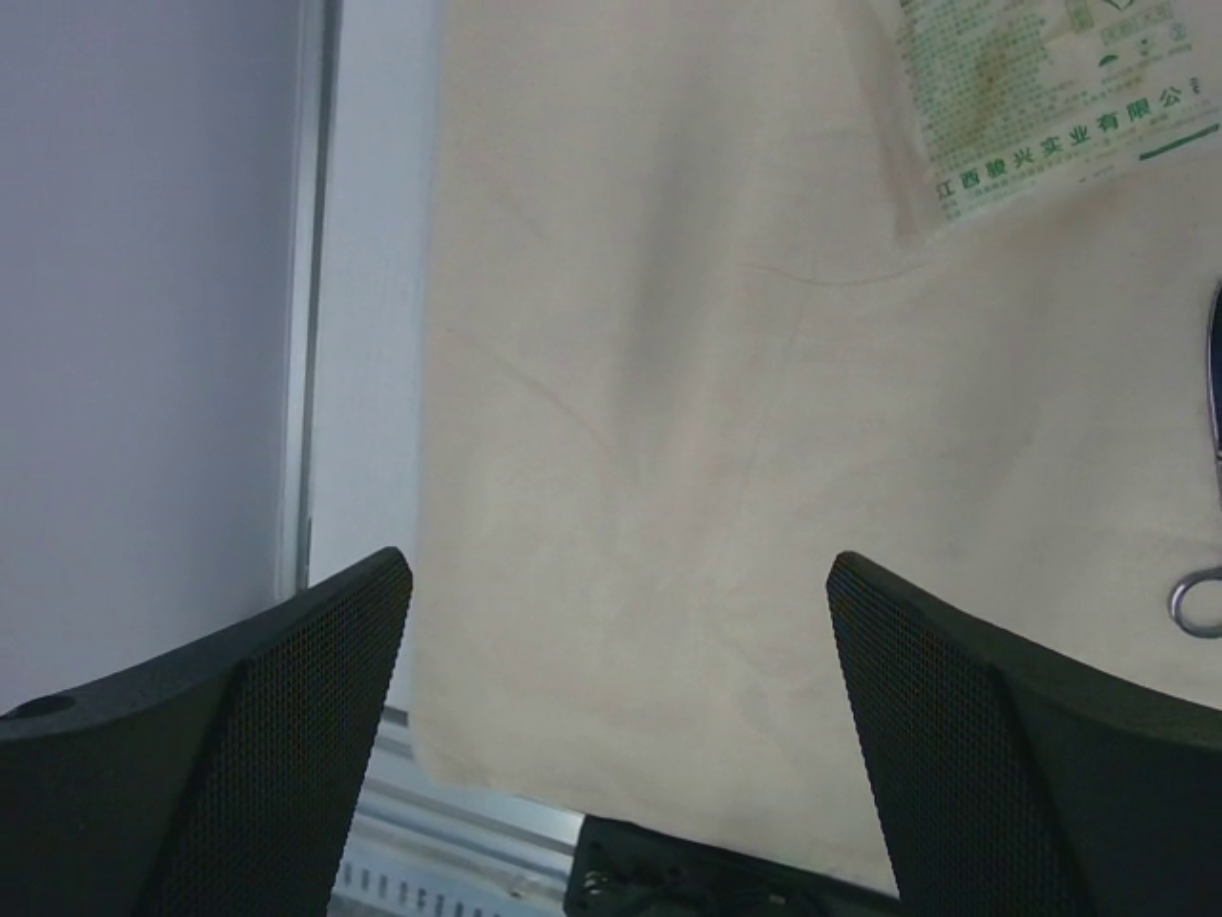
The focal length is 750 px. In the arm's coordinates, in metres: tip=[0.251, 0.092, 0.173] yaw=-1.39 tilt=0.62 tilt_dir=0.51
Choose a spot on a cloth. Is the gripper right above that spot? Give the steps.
Cloth: at (697, 390)
Going straight down, the gripper lands at: (709, 408)
Gap right in the picture ~ -0.005 m
Gap up in the picture ~ 0.007 m
Picture right, in the arm's axes = (cos(yaw), sin(yaw)) = (cos(-1.39), sin(-1.39)) = (0.180, -0.984)
Picture up, in the arm's axes = (-sin(yaw), cos(yaw)) = (0.984, 0.180)
Move = gap right * picture right + gap up * picture up = -0.005 * (0.180, -0.984) + 0.007 * (0.984, 0.180) = (0.006, 0.006) m
New position = tip + move = (0.251, 0.092) + (0.006, 0.006) = (0.257, 0.098) m
Length of the move = sqrt(0.006**2 + 0.006**2) = 0.008 m
Lined up (within 0.02 m)? 0.008 < 0.02, so yes
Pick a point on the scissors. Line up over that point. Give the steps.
Scissors: at (1180, 587)
Going straight down, the gripper lands at: (709, 408)
Gap right in the picture ~ 0.181 m
Gap up in the picture ~ -0.060 m
Picture right, in the arm's axes = (cos(yaw), sin(yaw)) = (cos(-1.39), sin(-1.39)) = (0.180, -0.984)
Picture up, in the arm's axes = (-sin(yaw), cos(yaw)) = (0.984, 0.180)
Move = gap right * picture right + gap up * picture up = 0.181 * (0.180, -0.984) + (-0.060) * (0.984, 0.180) = (-0.026, -0.189) m
New position = tip + move = (0.251, 0.092) + (-0.026, -0.189) = (0.225, -0.097) m
Length of the move = sqrt((-0.026)**2 + (-0.189)**2) = 0.191 m
Already lined up (within 0.02 m)? 0.191 >= 0.02, so no
